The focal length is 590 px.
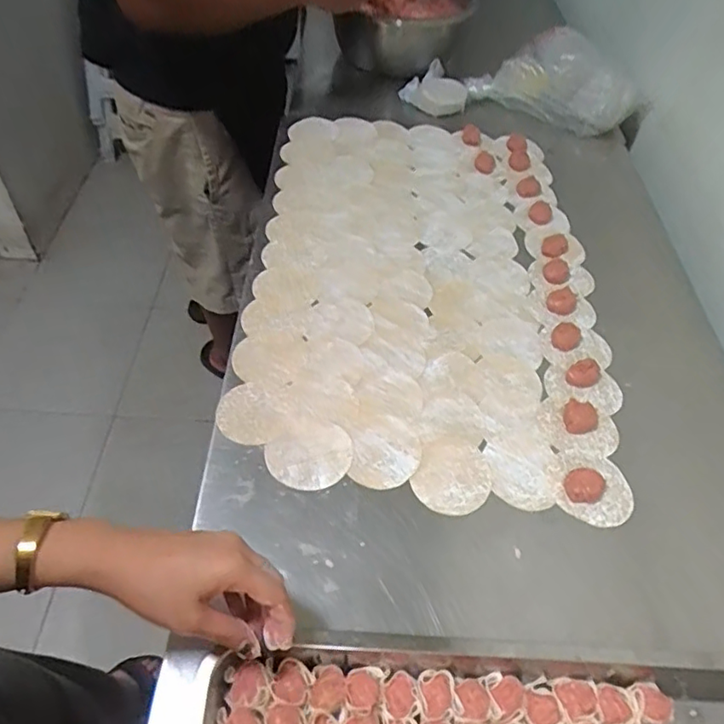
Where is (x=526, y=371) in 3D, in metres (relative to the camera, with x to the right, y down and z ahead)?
(0.192, 0.011, 0.682)

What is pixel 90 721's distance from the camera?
89.5 centimetres

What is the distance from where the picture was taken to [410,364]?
68.3cm

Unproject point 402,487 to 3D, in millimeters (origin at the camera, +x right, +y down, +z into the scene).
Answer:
(40, 125, 585)

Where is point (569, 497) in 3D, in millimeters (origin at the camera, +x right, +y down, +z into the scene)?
(207, 135, 584)

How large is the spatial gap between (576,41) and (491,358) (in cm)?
70.9

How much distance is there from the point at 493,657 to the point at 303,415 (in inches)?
11.55

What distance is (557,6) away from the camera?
120.9cm

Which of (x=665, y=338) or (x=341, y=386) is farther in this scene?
(x=665, y=338)

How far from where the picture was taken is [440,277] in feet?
2.551

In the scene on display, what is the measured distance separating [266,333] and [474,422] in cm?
26.1

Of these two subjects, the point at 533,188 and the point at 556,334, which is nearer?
the point at 556,334

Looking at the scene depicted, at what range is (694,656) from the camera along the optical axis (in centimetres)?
47.7

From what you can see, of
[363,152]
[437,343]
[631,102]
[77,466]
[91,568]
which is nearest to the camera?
[91,568]

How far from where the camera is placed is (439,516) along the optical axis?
1.872 ft

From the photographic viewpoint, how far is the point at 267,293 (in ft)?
2.396

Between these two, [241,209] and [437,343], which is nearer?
[437,343]

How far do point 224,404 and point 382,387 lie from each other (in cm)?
17.3

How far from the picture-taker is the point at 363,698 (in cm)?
44.0

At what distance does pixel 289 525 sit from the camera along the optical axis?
0.550 meters

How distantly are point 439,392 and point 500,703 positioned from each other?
1.030 feet

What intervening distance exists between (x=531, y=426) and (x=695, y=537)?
0.186m

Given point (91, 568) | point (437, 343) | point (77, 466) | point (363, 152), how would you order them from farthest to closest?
1. point (77, 466)
2. point (363, 152)
3. point (437, 343)
4. point (91, 568)
